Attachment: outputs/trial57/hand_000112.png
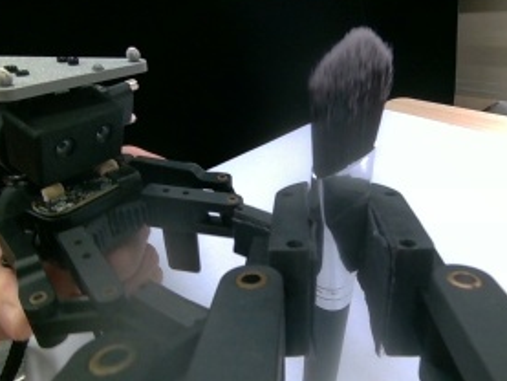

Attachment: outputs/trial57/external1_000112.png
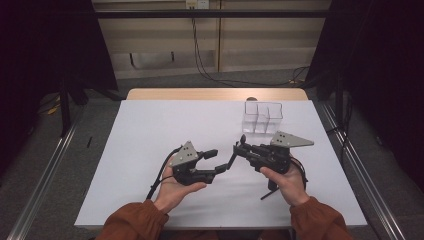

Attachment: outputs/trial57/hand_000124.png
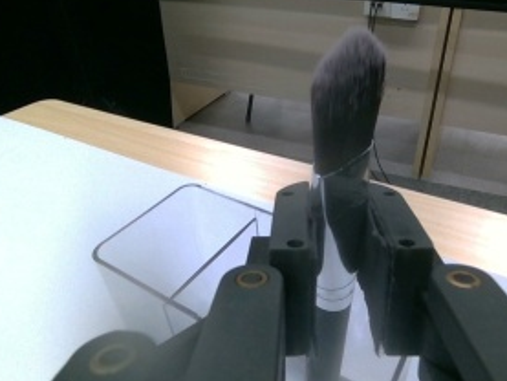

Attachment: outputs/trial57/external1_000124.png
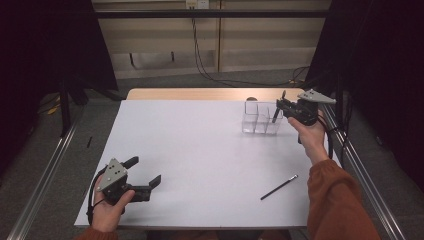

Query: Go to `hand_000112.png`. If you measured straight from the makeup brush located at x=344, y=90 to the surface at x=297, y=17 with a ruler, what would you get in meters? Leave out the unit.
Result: 1.045
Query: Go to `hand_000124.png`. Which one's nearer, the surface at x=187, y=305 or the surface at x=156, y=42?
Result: surface at x=187, y=305
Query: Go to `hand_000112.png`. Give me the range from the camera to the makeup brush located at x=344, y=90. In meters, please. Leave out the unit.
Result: 0.075
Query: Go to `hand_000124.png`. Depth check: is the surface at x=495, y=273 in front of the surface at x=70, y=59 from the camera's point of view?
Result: Yep
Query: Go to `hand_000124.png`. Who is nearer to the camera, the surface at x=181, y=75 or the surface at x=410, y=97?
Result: surface at x=410, y=97
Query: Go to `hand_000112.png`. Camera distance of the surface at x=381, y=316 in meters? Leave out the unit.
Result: 0.078
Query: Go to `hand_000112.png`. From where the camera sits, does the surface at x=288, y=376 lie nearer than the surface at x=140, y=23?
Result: Yep
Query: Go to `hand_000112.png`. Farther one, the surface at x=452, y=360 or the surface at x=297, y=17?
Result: surface at x=297, y=17
